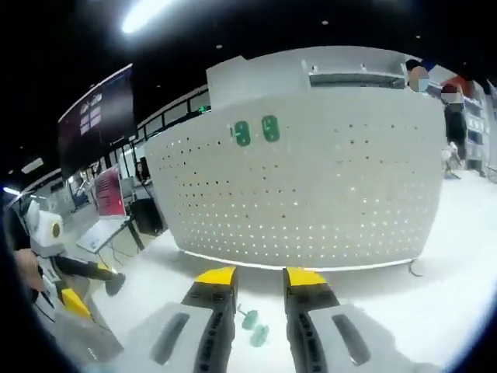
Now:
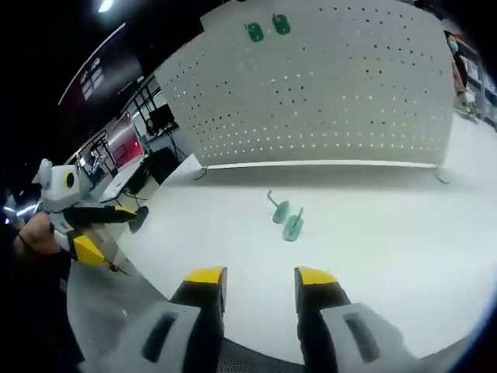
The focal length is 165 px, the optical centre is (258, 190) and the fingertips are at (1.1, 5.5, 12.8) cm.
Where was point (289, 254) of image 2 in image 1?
[254, 357]
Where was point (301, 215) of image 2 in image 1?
[268, 325]
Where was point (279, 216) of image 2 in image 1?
[248, 323]
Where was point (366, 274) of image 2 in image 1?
out of view
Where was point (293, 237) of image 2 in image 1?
[260, 343]
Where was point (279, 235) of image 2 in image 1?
[247, 341]
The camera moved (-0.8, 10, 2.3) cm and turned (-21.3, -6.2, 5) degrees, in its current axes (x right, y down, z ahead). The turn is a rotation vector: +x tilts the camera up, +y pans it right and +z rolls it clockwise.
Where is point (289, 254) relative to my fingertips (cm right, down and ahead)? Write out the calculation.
In image 1: (254, 357)
Lens distortion: too large to triangulate
Estimated depth ~ 22.6 cm
Right of the camera ~ 4.6 cm
Down from the camera ~ 9.3 cm
From the fingertips = (right, down, depth) - fingertips = (4.6, 9.3, 22.6) - (1.1, 5.5, 12.8) = (3.5, 3.8, 9.8) cm
Is that point where the fingertips would close? no
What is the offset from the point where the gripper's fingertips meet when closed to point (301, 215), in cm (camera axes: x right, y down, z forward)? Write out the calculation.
In image 1: (268, 325)
Lens distortion: too large to triangulate
Estimated depth ~ 27.2 cm
Right of the camera ~ 7.3 cm
Down from the camera ~ 4.3 cm
From the fingertips = (right, down, depth) - fingertips = (7.3, 4.3, 27.2) - (1.1, 5.5, 12.8) = (6.2, -1.2, 14.4) cm
Is that point where the fingertips would close? no
